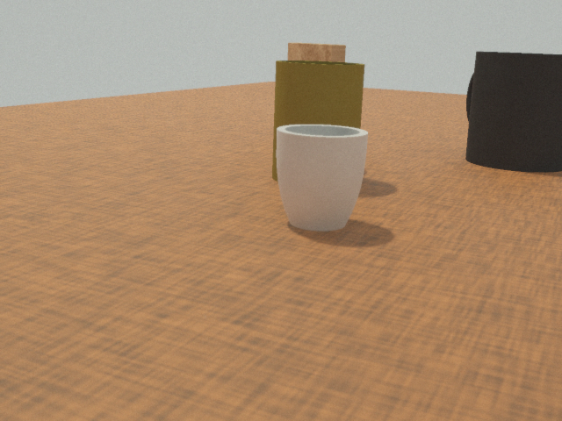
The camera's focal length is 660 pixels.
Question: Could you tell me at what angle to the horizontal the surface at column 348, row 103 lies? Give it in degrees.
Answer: 90 degrees.

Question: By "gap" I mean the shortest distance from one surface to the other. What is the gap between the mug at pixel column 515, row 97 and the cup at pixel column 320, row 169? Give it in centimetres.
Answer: 23.1 centimeters.

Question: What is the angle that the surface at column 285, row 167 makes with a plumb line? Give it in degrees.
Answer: 4 degrees.

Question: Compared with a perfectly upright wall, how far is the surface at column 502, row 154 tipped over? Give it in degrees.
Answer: 1 degree.

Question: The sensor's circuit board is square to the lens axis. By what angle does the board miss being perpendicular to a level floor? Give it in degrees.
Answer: 15 degrees.

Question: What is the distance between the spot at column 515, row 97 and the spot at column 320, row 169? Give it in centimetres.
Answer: 27.9 centimeters.

